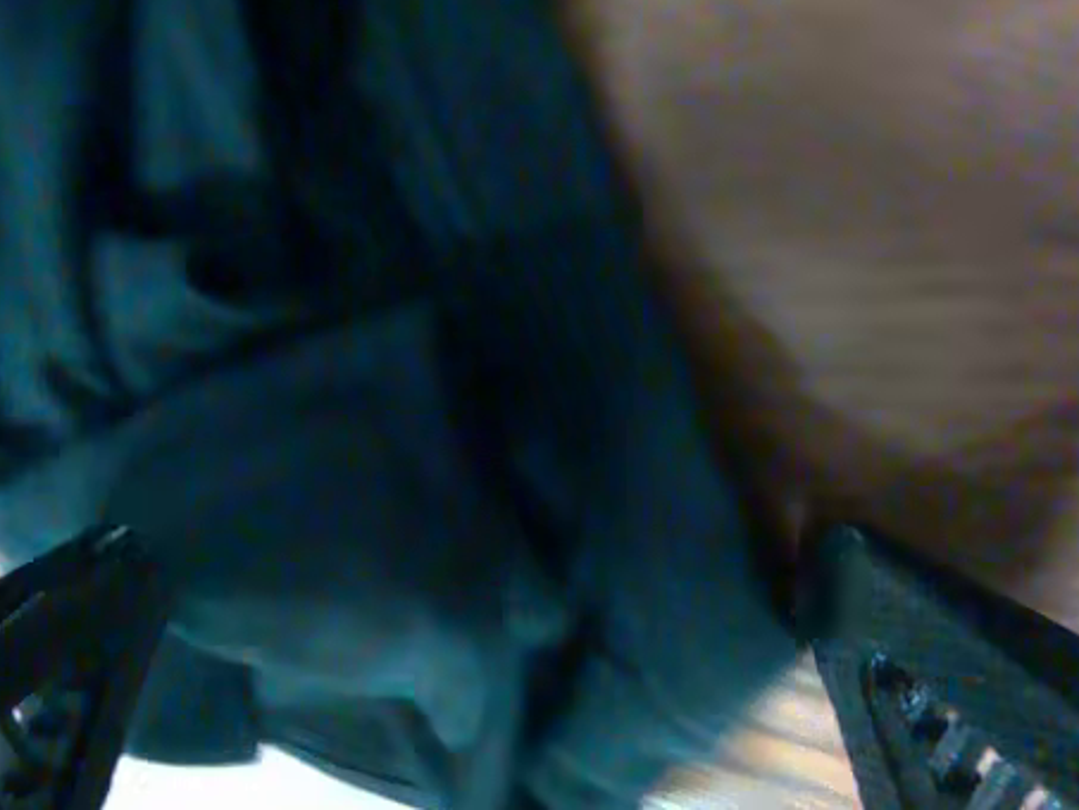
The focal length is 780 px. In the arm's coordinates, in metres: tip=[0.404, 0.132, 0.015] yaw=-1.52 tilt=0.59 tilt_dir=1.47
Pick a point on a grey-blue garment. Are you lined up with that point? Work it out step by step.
Grey-blue garment: pixel (217, 298)
Where the gripper would land: (537, 607)
Gap right in the image ≈ -0.053 m
Gap up in the image ≈ 0.037 m
Image right, in the arm's axes = (cos(yaw), sin(yaw)) = (cos(-1.52), sin(-1.52)) = (0.051, -0.999)
Image up, in the arm's axes = (-sin(yaw), cos(yaw)) = (0.999, 0.051)
Move = gap right × image right + gap up × image up = -0.053 × (0.051, -0.999) + 0.037 × (0.999, 0.051) = (0.034, 0.055) m
Goal = tip + move = (0.404, 0.132) + (0.034, 0.055) = (0.438, 0.187) m
Length of the move = √(0.034² + 0.055²) = 0.065 m
Lined up (within 0.02 m)? 0.065 ≥ 0.02, so no
